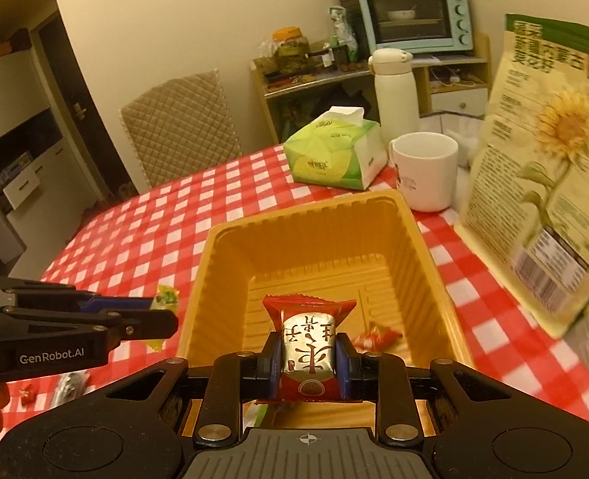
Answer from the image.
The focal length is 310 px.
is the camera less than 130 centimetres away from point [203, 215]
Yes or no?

Yes

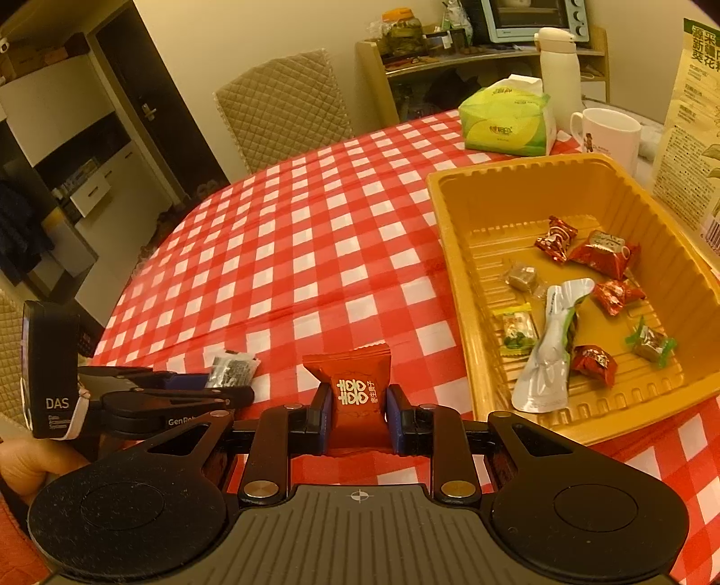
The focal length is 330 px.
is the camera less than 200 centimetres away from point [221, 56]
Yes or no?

Yes

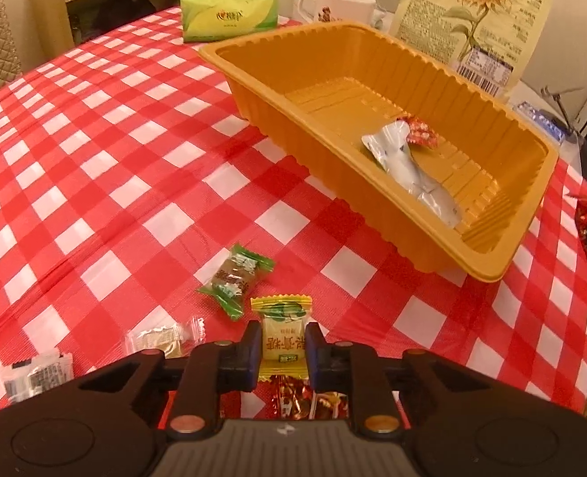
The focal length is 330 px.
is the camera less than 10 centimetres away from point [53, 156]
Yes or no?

No

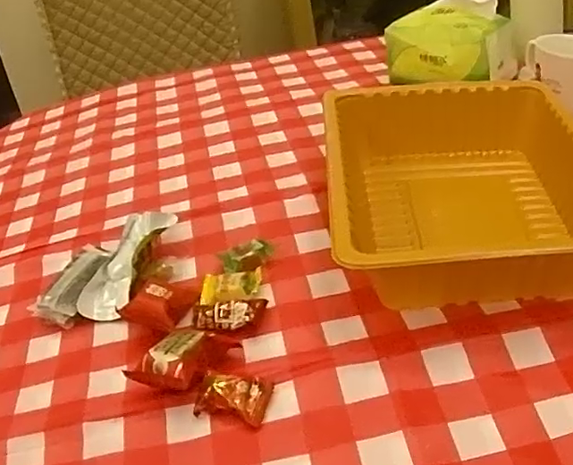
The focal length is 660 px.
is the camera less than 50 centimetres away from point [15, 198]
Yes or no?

No

